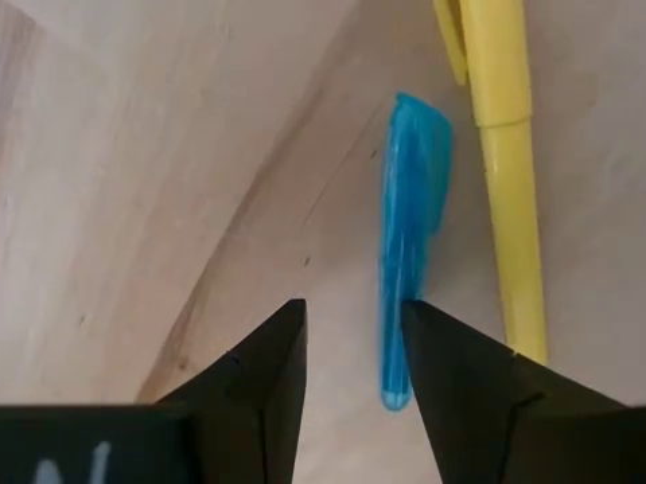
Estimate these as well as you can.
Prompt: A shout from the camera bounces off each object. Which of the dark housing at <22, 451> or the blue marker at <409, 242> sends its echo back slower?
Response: the blue marker

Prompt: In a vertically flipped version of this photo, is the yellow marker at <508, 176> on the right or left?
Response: right

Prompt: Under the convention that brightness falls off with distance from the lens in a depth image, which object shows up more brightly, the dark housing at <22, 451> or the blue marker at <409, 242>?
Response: the dark housing

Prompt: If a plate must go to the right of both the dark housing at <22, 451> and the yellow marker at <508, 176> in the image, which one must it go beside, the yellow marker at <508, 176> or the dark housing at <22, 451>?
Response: the yellow marker

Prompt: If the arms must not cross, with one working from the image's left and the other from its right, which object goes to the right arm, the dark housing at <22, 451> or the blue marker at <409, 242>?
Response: the blue marker

